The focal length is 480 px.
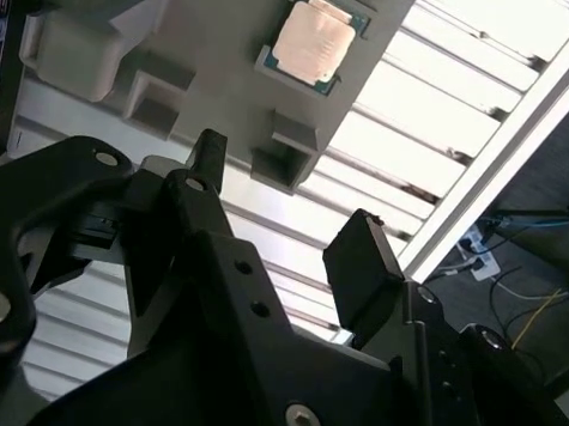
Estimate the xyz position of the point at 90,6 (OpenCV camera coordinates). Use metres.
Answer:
(-0.126, -0.134, 0.299)

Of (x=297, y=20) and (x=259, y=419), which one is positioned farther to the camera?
(x=297, y=20)

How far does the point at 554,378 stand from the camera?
1747 mm

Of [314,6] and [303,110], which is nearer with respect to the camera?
[314,6]

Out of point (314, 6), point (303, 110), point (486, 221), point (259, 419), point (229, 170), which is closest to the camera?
point (259, 419)

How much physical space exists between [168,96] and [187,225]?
0.849 ft

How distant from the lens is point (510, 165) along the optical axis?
37.0cm

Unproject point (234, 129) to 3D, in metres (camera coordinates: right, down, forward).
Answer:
(-0.037, -0.061, 0.346)

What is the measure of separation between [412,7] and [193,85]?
15.4 cm

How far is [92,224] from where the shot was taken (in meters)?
0.098

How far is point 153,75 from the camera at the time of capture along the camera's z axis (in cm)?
28.8

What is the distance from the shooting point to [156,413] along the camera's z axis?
0.203ft

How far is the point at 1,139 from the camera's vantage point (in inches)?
13.17

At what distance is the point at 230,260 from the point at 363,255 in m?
0.063

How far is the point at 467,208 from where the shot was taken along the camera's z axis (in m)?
0.391

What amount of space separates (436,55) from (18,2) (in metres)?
0.276

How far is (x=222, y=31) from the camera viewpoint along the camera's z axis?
31.0cm
